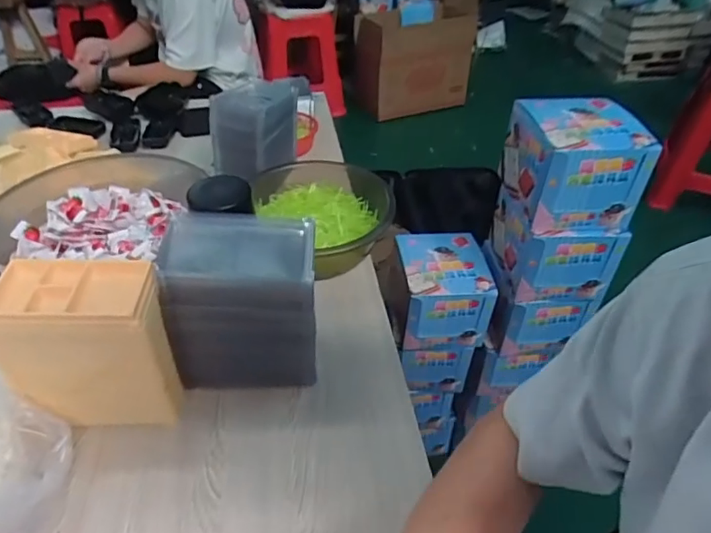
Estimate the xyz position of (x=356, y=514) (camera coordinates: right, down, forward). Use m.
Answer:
(0.001, 0.219, 0.459)

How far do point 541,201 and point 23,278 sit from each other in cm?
65.0

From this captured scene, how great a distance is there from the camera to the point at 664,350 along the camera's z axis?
0.901ft

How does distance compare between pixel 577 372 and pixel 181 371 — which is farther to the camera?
pixel 181 371

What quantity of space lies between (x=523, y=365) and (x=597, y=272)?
24.6 centimetres

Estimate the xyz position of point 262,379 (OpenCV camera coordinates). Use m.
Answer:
(-0.099, 0.120, 0.547)

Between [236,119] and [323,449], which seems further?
[236,119]

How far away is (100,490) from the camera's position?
1.552ft

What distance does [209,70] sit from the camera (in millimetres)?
1722

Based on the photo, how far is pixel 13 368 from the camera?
0.451m

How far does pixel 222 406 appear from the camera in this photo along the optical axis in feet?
1.806

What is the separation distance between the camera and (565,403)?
345 millimetres

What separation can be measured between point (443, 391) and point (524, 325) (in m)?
0.233

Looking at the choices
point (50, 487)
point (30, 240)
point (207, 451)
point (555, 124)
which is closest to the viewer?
point (50, 487)

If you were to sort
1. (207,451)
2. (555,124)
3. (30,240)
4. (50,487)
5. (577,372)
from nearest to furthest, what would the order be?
(577,372)
(50,487)
(207,451)
(30,240)
(555,124)

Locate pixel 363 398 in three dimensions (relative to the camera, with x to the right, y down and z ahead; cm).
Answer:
(0.8, 13.8, 54.5)

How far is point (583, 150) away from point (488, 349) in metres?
0.399

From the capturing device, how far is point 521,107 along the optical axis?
2.778 feet

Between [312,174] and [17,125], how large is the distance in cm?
72.6

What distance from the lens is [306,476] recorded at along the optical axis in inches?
19.20

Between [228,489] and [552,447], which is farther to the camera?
[228,489]

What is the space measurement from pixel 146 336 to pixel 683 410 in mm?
382

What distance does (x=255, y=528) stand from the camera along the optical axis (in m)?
0.453
